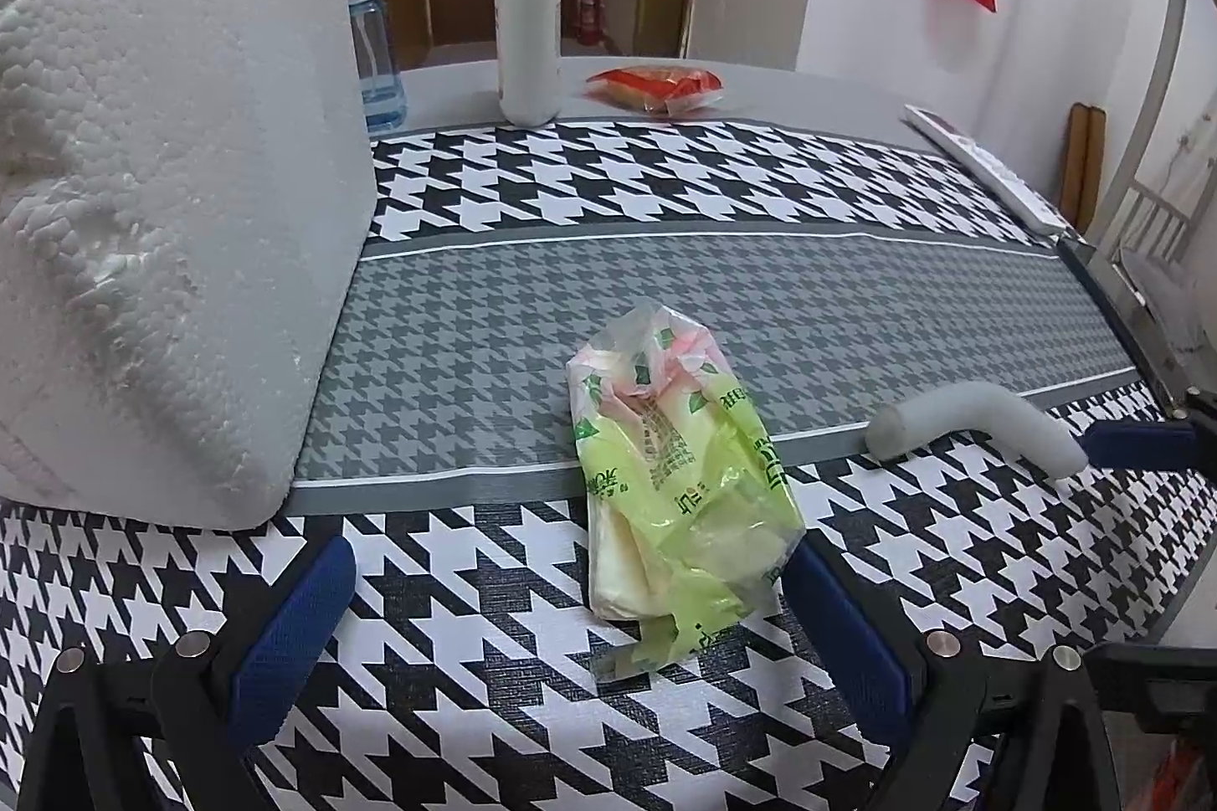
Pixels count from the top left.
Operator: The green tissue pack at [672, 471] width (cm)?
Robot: About 4.3 centimeters
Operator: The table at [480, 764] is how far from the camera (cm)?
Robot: About 8.9 centimeters
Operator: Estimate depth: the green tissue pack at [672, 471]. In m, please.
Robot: About 0.106 meters
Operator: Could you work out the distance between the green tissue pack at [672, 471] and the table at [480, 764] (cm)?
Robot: About 7.9 centimeters
